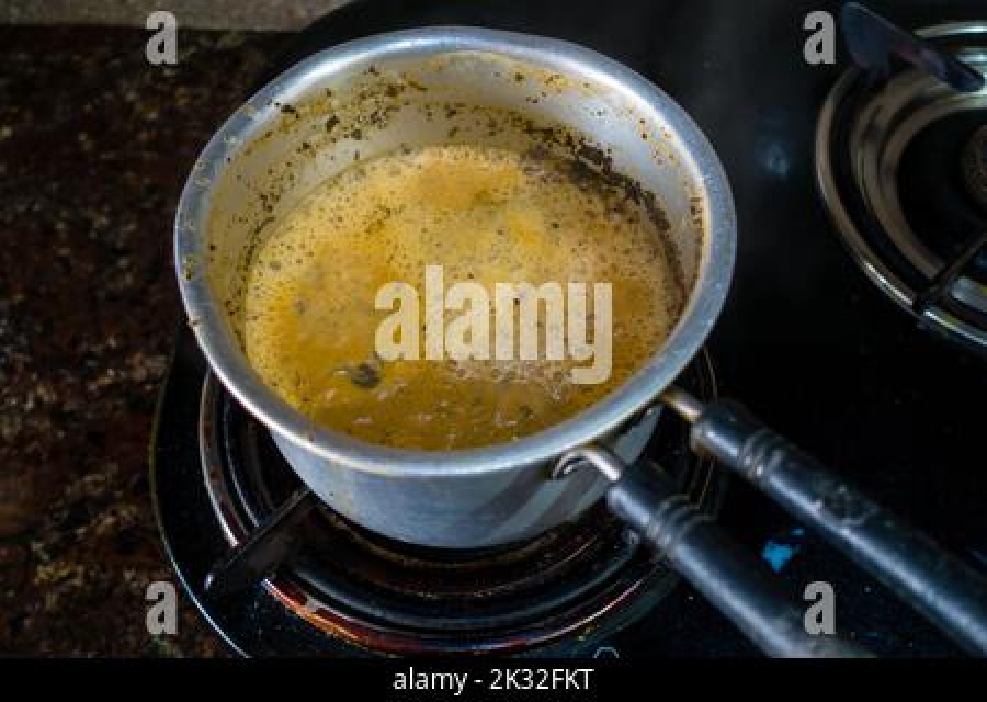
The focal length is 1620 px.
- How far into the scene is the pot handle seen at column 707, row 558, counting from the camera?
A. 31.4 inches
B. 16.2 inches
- B. 16.2 inches
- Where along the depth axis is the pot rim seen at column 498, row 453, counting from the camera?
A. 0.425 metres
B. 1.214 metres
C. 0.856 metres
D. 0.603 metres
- A. 0.425 metres
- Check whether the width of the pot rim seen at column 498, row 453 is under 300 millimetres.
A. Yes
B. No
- A. Yes
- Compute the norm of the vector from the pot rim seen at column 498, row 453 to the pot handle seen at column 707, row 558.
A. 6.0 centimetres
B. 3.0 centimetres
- A. 6.0 centimetres
